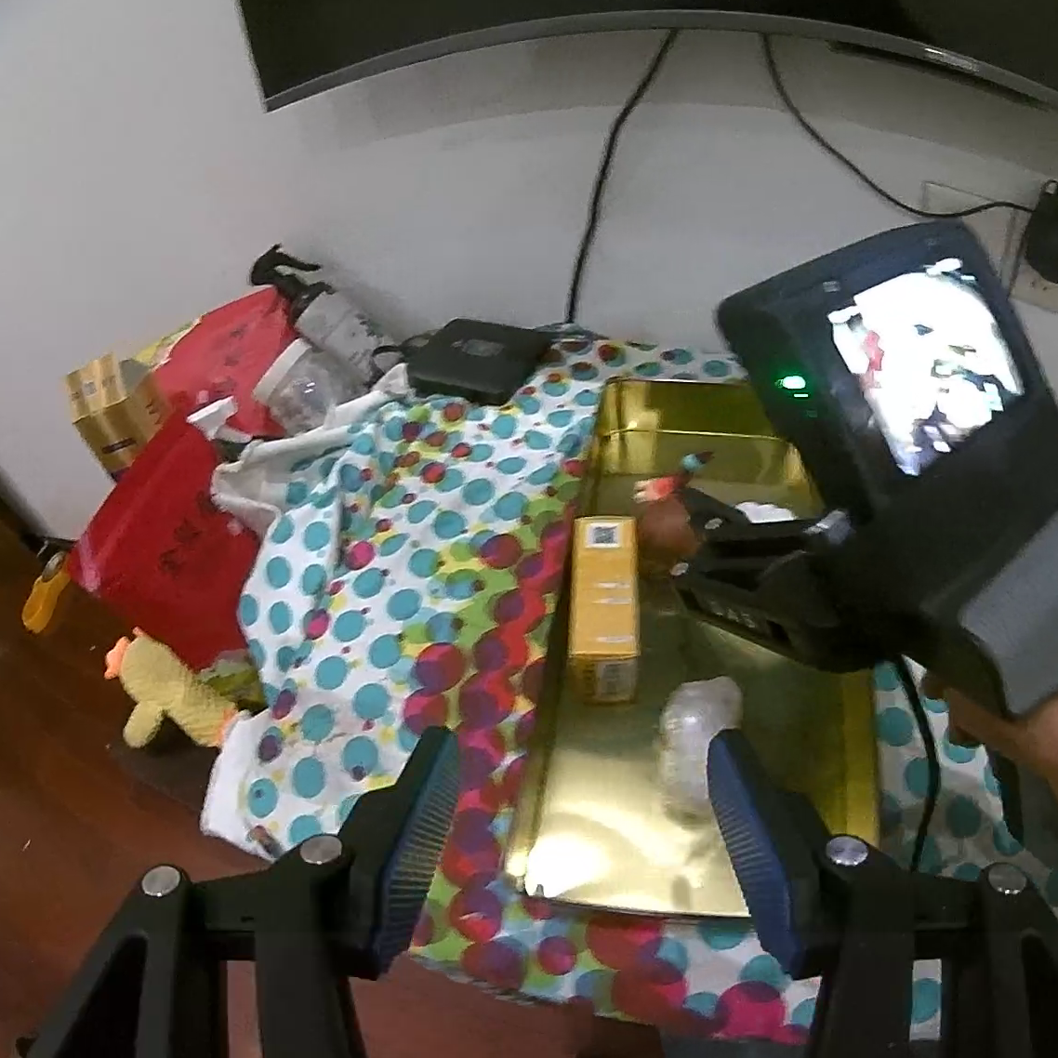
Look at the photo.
Would taping a card over the right half of the image leave the yellow plush toy mostly uncovered?
yes
To make the centring error on the yellow plush toy worse, should the camera be rotated left or right?
right
